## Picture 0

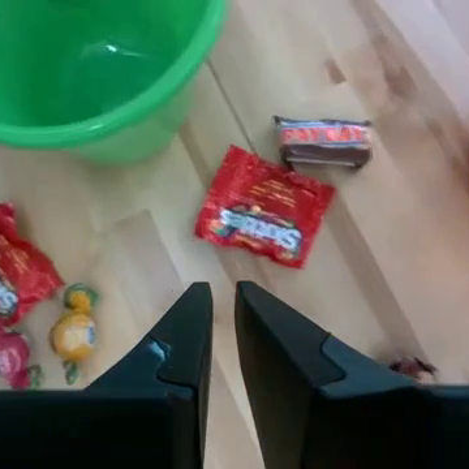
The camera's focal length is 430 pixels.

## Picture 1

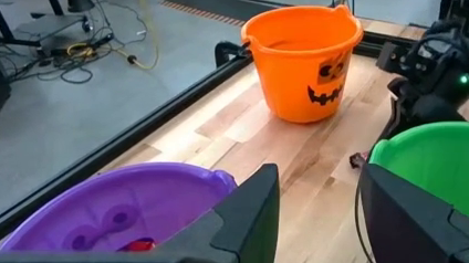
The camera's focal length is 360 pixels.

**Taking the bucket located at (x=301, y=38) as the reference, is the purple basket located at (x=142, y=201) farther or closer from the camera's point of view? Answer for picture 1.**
Closer

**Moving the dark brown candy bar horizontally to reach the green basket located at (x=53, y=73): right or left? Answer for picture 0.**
Left

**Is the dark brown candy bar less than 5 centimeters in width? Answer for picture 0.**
Yes

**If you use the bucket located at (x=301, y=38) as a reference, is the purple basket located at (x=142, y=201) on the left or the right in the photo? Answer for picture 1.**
Left

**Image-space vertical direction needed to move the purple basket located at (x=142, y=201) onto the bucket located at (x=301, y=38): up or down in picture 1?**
Up

